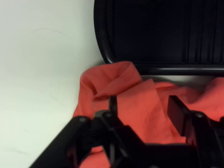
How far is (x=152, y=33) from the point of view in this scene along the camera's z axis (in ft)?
0.80

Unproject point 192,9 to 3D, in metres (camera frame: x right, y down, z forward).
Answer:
(0.110, -0.102, 0.237)

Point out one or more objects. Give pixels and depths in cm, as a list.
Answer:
- black ribbed tray (153,35): 24.3 cm

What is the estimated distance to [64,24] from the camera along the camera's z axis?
25.1 cm

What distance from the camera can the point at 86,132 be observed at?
11.0cm

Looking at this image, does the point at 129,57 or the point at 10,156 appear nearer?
the point at 129,57

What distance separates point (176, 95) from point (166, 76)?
3.5 centimetres

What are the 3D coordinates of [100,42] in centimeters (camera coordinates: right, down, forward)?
(-1.5, -5.5, 22.9)

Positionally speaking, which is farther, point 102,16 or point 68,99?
point 68,99

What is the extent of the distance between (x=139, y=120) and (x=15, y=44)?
212 mm

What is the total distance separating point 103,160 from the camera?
24.2 cm

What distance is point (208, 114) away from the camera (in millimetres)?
230

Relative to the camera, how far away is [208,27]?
0.783 ft

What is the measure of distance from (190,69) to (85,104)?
15.0cm

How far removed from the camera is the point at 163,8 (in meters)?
0.24

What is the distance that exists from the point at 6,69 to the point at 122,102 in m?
0.19

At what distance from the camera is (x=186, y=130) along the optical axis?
0.431ft

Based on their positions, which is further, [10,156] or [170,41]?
[10,156]
